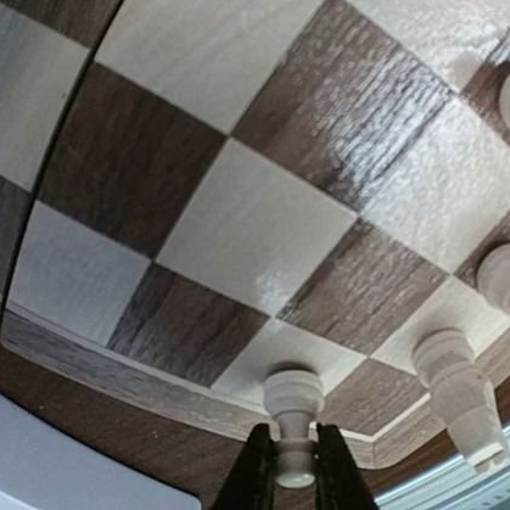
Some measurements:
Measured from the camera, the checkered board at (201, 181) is 7.3 cm away.
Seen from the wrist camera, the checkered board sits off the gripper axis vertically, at 6.4 cm up.
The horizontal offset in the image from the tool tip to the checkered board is 1.8 cm left.
